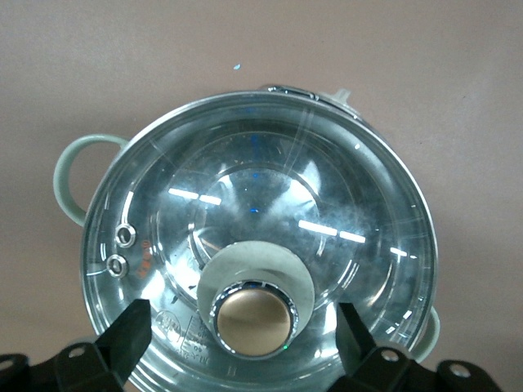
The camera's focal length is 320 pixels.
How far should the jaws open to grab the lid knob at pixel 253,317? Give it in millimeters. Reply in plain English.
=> Just about 36 millimeters.
